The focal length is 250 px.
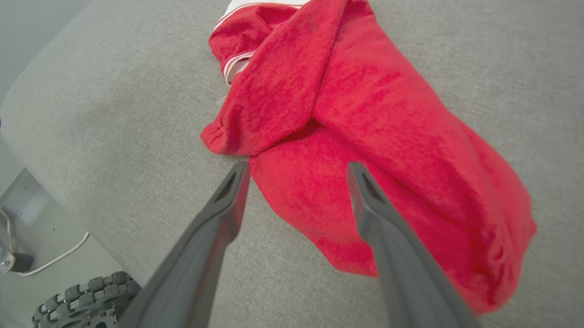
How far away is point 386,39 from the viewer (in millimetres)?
180

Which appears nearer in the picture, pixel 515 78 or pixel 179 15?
pixel 515 78

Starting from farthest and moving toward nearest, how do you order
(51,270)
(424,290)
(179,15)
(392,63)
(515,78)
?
(51,270) → (179,15) → (515,78) → (392,63) → (424,290)

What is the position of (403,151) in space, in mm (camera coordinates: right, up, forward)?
(60, 7, 132)

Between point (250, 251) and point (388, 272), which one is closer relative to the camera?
point (388, 272)

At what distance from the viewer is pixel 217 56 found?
0.837 ft

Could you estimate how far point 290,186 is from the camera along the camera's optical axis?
0.535 ft

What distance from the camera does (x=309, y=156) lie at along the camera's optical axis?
0.165m

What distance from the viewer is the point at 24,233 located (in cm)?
69.7

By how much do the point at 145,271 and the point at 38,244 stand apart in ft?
2.458

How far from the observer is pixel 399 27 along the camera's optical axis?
0.228 meters

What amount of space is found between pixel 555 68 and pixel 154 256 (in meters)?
0.365

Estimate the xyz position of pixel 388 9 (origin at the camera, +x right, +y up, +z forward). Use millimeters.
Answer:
(99, 160, 242)

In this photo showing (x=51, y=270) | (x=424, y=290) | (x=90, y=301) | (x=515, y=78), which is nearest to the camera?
(x=424, y=290)

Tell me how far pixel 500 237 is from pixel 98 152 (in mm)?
349

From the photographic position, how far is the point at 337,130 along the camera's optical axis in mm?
154

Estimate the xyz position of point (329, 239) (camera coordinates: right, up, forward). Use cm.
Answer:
(2.2, -4.5, 14.8)

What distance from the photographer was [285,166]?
0.168 m

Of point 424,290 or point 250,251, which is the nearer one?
point 424,290

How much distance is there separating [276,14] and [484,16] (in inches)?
7.75

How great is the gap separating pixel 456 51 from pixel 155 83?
0.305 metres

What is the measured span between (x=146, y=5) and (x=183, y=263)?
0.443m

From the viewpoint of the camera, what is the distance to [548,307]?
0.131m
